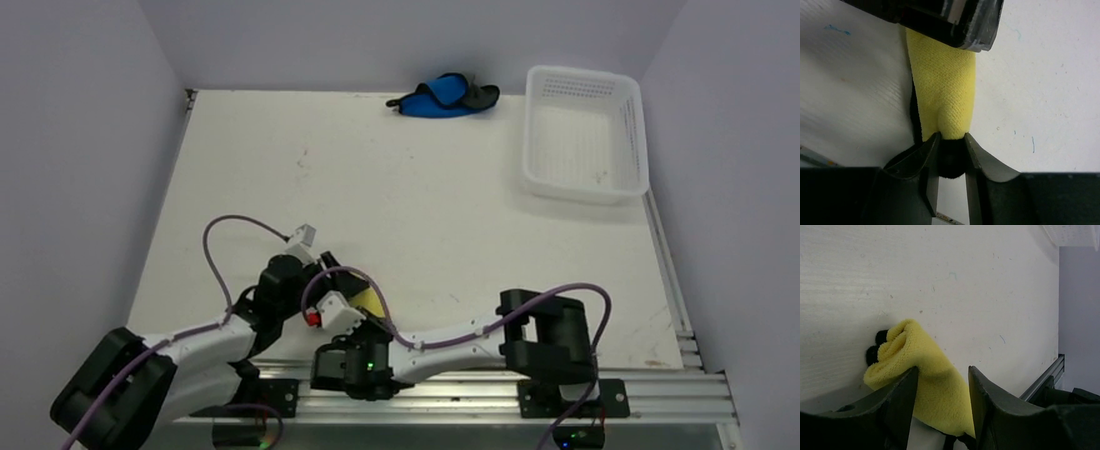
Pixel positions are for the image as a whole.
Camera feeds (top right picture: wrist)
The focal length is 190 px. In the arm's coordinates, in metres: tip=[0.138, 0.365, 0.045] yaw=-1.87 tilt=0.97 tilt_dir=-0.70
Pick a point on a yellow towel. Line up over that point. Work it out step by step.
Yellow towel: at (945, 89)
Where the gripper would land: (951, 137)
Gap right in the picture ≈ -0.009 m
Gap up in the picture ≈ 0.038 m
Picture right, in the arm's axes = (cos(yaw), sin(yaw)) = (cos(-1.87), sin(-1.87)) = (-0.295, -0.956)
Picture up, in the arm's axes = (-sin(yaw), cos(yaw)) = (0.956, -0.295)
Move = gap right * picture right + gap up * picture up = -0.009 * (-0.295, -0.956) + 0.038 * (0.956, -0.295) = (0.039, -0.003) m
Goal = tip + move = (0.138, 0.365) + (0.039, -0.003) = (0.177, 0.362) m
Length of the move = sqrt(0.039^2 + (-0.003)^2) = 0.039 m
Already lined up (within 0.02 m)? 0.039 >= 0.02, so no
